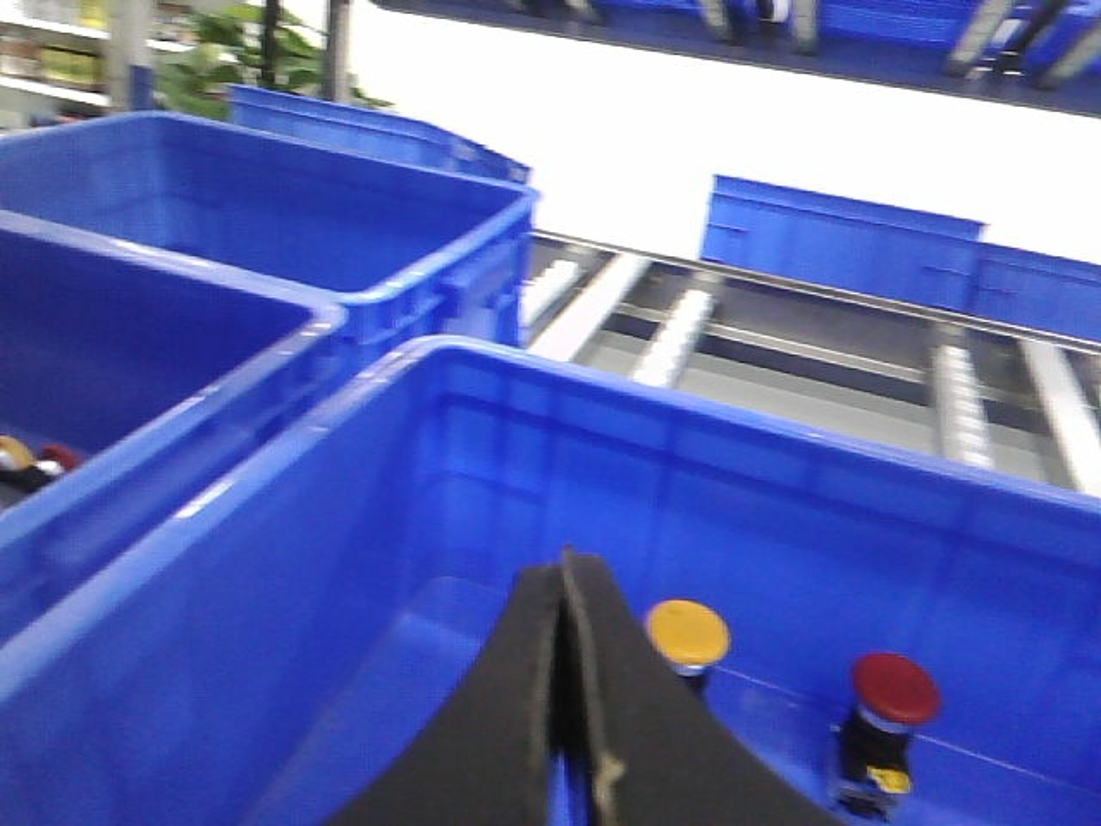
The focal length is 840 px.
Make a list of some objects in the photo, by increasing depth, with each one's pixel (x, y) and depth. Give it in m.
1. blue plastic bin: [262, 654], 0.345 m
2. black bottle with red cap: [895, 696], 0.367 m
3. black bottle with orange cap: [692, 637], 0.383 m
4. blue plastic bin: [166, 374], 0.514 m
5. blue plastic bin: [408, 252], 0.749 m
6. blue plastic bin: [850, 245], 1.104 m
7. blue plastic bin: [1015, 286], 1.227 m
8. blue plastic bin: [372, 133], 1.394 m

